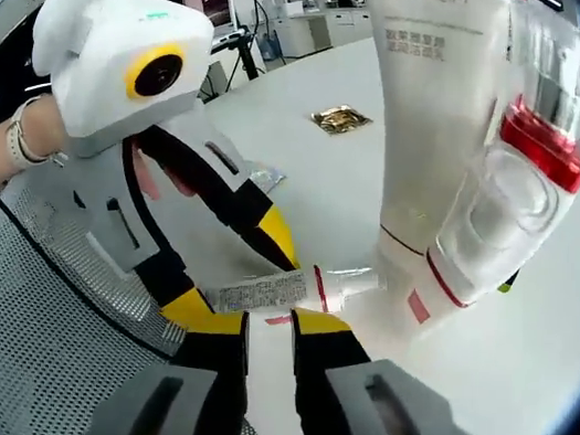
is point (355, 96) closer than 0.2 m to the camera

no

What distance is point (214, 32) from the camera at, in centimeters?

approx. 44.6 cm

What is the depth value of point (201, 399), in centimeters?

approx. 4.2 cm

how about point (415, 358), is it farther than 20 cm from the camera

no

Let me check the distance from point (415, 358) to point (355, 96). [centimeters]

approx. 35.3 cm

